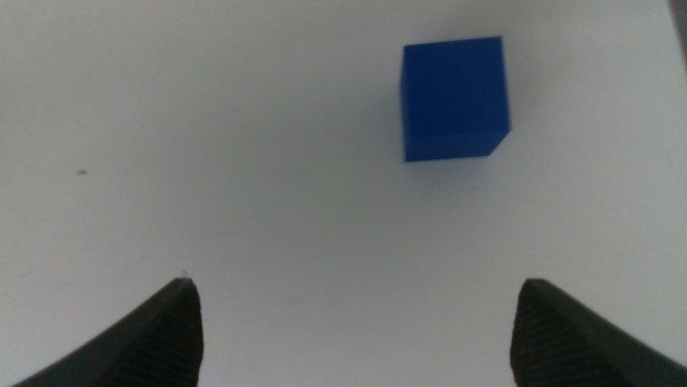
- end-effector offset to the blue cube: right: 5.5 cm, up: 2.0 cm and forward: 15.3 cm
